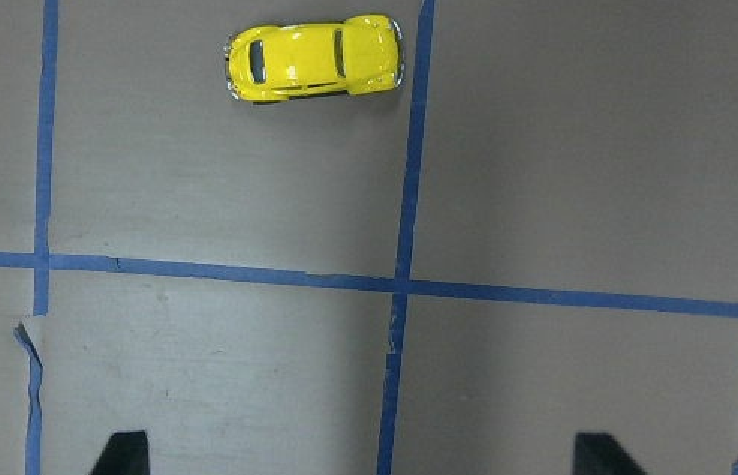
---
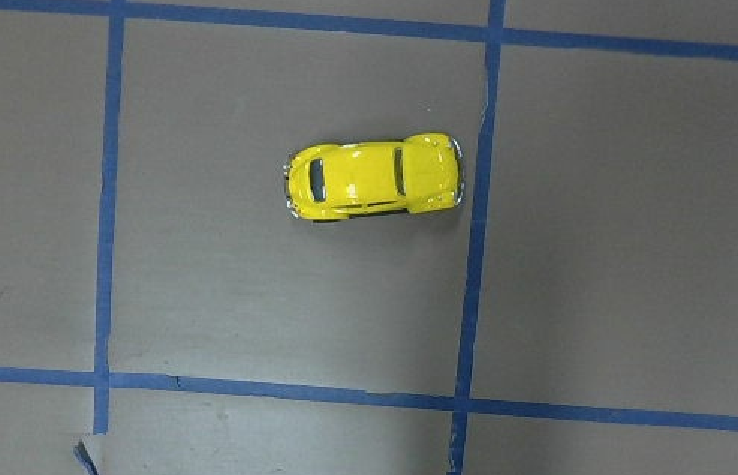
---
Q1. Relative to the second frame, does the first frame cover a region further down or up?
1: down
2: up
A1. 1: down

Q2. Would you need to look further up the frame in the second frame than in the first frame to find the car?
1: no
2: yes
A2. 1: no

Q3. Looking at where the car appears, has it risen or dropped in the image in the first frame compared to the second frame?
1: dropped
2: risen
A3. 2: risen

